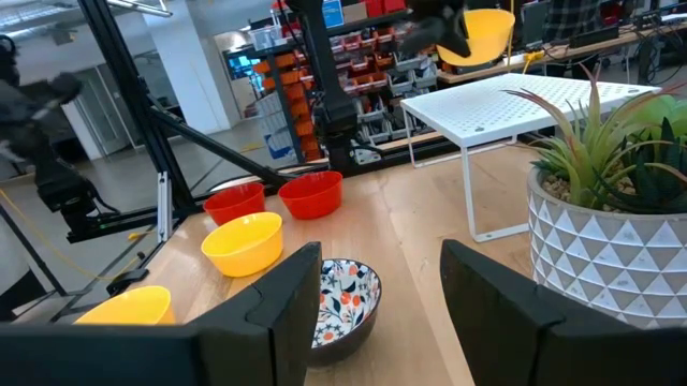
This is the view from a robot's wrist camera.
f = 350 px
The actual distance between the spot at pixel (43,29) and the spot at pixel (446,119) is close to 5192 mm.
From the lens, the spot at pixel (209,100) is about 4429 mm away.
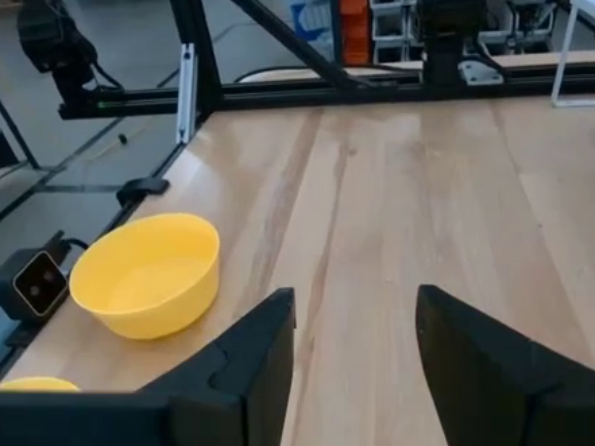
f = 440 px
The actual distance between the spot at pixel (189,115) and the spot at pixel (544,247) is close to 493 mm.
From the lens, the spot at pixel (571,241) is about 367 mm away.
